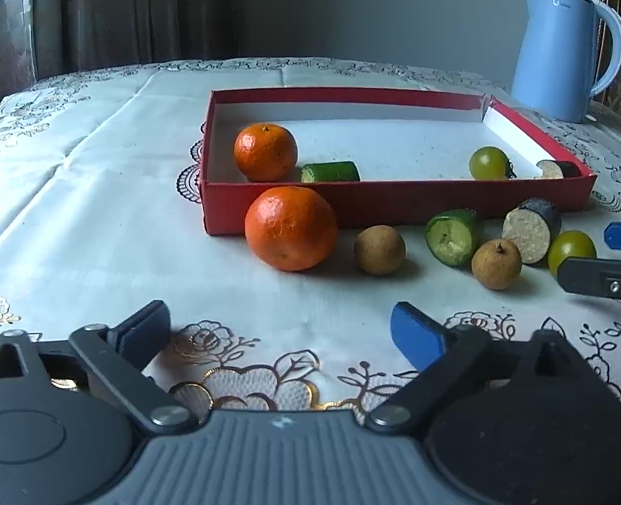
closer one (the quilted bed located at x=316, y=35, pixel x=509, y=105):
No quilted bed in this image
camera distance difference pixel x=466, y=90 vs pixel x=356, y=145:
23.7 centimeters
the light blue kettle or pixel x=129, y=12 farther away:
Pixel x=129, y=12
red tray (x, y):
x=393, y=199
Distance (pixel x=325, y=157, pixel x=78, y=306):
21.5 centimeters
